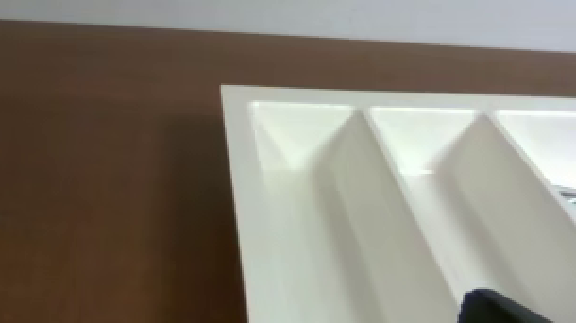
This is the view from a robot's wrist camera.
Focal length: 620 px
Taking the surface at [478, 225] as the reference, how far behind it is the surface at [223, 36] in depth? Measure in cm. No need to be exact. about 20 cm
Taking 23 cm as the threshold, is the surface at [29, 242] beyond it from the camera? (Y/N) Y
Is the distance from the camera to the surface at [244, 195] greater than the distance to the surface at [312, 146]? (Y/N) N
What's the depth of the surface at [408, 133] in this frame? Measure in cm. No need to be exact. about 42 cm
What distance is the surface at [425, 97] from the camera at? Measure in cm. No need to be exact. about 42 cm
